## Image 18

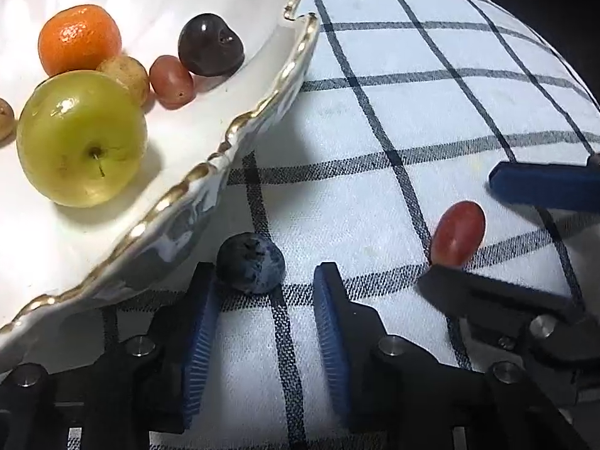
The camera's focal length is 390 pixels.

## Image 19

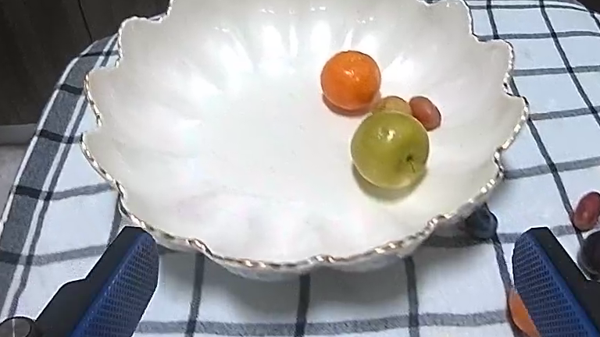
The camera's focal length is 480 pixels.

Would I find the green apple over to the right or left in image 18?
Left.
